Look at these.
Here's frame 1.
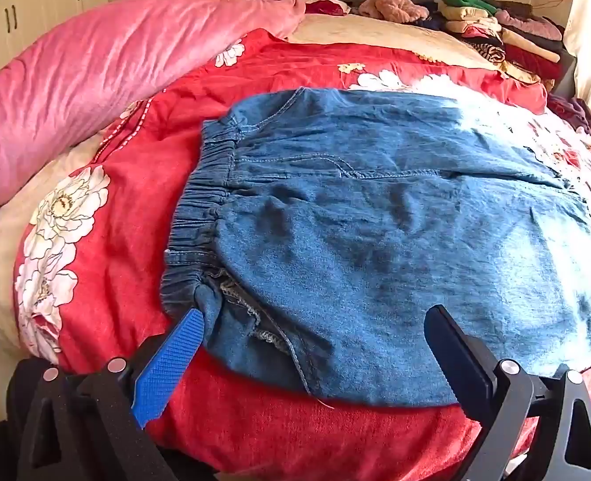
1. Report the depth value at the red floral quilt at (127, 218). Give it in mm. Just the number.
200
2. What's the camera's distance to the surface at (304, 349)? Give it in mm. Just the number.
132
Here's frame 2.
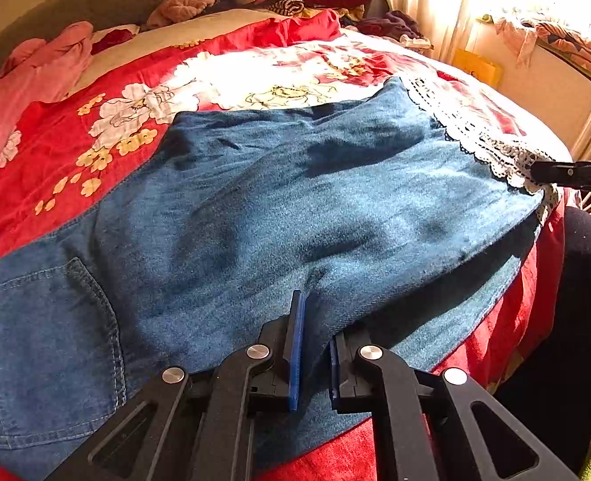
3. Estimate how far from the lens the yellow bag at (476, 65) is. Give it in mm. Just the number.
1073
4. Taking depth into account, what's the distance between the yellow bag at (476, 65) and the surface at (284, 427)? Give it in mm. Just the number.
1796
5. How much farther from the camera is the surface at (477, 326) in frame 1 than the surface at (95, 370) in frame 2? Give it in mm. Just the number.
42
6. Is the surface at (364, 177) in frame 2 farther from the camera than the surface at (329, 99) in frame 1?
no
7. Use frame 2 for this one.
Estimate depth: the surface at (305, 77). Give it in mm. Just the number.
325
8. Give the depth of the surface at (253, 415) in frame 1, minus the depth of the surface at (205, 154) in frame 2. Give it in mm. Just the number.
-48
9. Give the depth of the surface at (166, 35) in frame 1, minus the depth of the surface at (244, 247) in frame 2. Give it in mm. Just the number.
203
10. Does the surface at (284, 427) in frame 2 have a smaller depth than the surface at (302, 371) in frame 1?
yes
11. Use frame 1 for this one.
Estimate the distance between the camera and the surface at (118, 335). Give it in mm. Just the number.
149
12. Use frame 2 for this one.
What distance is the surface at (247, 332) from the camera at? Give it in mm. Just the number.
118
